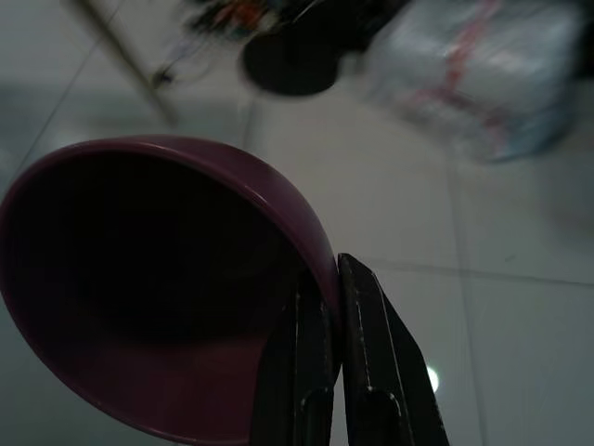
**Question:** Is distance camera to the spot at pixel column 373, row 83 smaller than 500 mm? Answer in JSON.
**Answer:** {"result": false}

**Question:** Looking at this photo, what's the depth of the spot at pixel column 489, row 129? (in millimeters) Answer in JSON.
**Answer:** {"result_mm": 932}

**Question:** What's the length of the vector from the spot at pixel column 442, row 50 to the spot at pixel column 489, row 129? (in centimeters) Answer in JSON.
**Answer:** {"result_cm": 22.5}

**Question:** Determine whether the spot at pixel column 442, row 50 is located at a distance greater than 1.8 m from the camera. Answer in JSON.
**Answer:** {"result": false}

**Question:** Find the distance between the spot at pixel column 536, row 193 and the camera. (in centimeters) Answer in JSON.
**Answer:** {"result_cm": 93.1}

